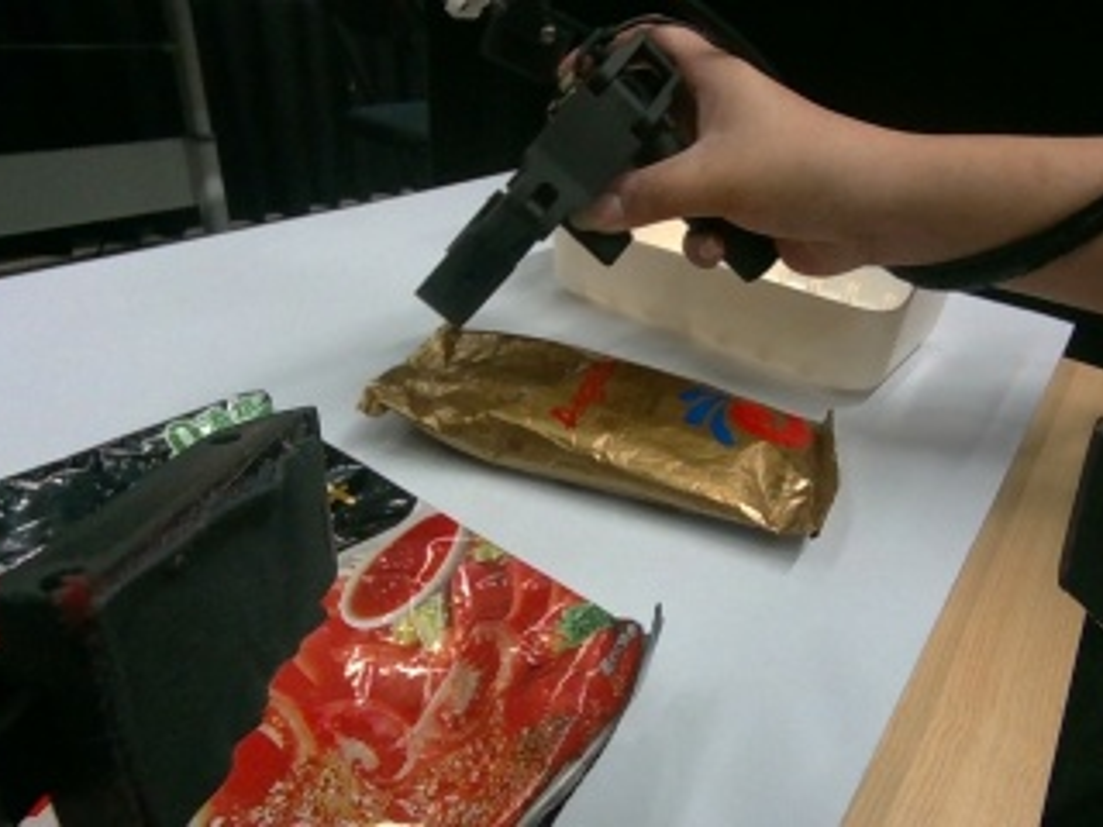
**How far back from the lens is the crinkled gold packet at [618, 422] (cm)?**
30.6 cm

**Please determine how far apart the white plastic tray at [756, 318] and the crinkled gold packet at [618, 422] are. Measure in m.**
0.126 m

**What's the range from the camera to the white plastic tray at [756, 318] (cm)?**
39.5 cm

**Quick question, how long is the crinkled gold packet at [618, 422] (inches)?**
7.6 in

